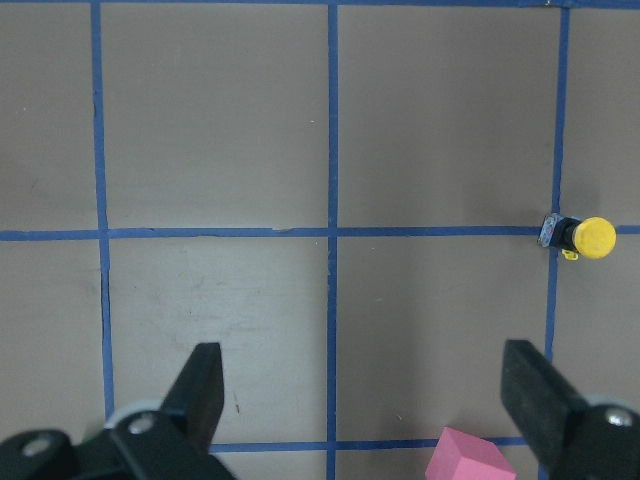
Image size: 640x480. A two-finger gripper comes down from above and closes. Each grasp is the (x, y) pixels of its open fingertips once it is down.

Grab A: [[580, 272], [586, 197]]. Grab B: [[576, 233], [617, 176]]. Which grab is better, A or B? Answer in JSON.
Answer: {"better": "A", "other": "finger_hits_object"}

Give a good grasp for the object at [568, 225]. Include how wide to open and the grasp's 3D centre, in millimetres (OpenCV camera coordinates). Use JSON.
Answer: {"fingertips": [[572, 264], [583, 205]], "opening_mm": 58, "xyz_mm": [244, -3, 456]}

